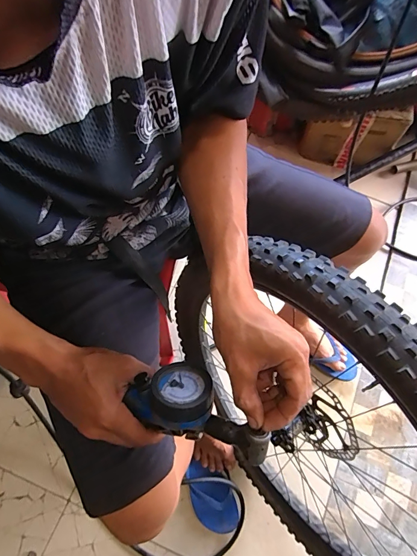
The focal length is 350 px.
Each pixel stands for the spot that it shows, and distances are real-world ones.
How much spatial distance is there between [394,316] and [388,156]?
39.97 inches

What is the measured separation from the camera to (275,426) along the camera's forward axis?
32.2 cm

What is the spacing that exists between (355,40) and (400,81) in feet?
0.531

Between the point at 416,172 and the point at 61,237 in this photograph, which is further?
the point at 416,172

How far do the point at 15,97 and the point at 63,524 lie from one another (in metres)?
0.960

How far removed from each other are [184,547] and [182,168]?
0.883 m

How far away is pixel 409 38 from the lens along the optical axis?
0.941 meters

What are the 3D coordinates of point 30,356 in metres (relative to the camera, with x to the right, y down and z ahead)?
(-0.183, 0.081, 0.360)

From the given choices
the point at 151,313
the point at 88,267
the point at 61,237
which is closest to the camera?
the point at 61,237

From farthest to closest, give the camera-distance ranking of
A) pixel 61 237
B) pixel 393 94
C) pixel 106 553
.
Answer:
pixel 393 94 > pixel 106 553 > pixel 61 237

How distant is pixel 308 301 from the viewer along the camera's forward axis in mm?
403

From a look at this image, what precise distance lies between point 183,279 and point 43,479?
0.633 metres

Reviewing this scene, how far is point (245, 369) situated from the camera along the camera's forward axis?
12.38 inches

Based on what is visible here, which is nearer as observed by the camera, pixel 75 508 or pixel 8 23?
pixel 8 23

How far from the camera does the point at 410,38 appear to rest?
0.940 m

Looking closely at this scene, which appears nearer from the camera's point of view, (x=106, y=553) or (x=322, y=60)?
(x=106, y=553)

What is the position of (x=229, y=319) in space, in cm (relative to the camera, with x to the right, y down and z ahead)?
(1.9, 3.8, 32.5)

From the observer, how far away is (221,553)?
836mm

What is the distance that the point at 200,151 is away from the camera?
0.381 m

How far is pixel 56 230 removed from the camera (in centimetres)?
35.5

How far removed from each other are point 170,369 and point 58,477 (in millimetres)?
723

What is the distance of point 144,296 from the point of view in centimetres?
52.3

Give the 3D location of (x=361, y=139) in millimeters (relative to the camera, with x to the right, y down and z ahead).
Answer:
(492, -448, 1132)
